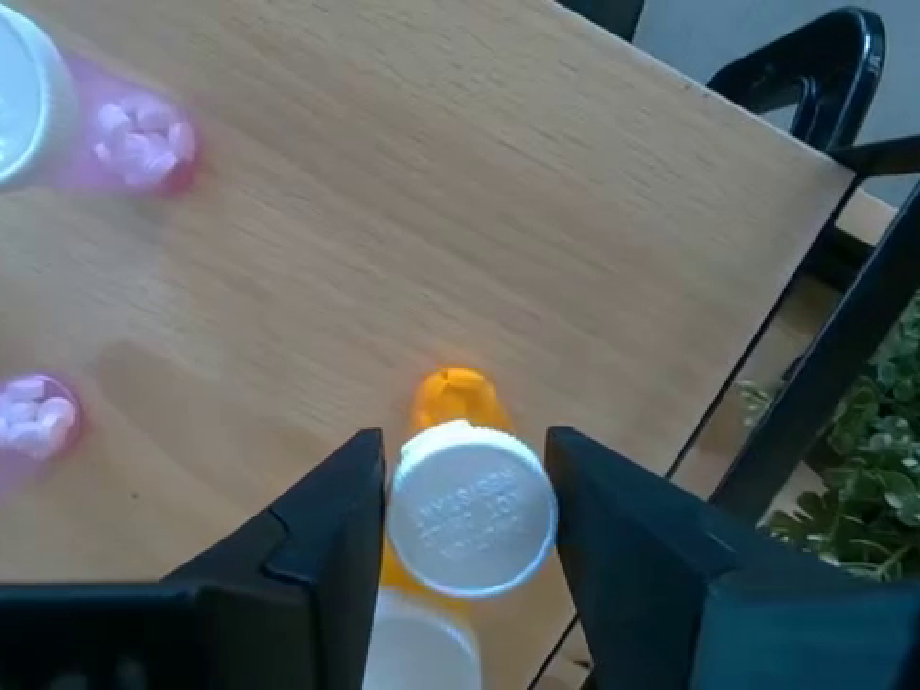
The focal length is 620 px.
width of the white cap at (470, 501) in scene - 2.5 cm
